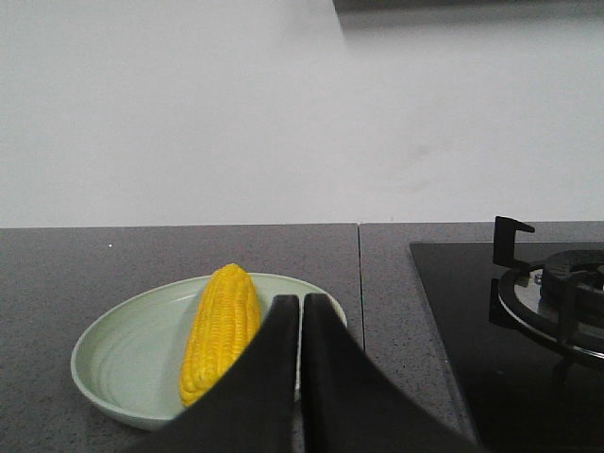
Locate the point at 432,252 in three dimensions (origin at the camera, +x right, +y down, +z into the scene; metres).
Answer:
(0.156, 0.051, 0.569)

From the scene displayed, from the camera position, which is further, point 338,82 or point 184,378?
point 338,82

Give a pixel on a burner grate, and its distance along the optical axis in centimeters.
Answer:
(553,287), 41.0 centimeters

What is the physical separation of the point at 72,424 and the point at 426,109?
0.53 meters

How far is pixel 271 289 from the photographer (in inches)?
16.70

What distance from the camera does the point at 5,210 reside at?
0.72m

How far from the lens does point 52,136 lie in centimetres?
67.6

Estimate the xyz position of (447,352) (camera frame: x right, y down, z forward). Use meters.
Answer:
(0.111, 0.110, 0.364)

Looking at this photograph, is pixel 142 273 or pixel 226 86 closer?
pixel 142 273

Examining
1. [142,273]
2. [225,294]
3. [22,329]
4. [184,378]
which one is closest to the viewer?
[184,378]

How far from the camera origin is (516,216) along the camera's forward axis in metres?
0.67

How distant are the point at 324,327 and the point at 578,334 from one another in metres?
0.35

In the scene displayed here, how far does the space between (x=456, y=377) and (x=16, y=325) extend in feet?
1.29

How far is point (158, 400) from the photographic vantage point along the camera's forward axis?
312 millimetres

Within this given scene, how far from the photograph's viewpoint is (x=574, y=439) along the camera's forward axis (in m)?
0.28

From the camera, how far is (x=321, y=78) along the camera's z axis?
2.051 feet

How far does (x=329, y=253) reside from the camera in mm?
581

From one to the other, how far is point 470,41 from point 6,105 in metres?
0.64
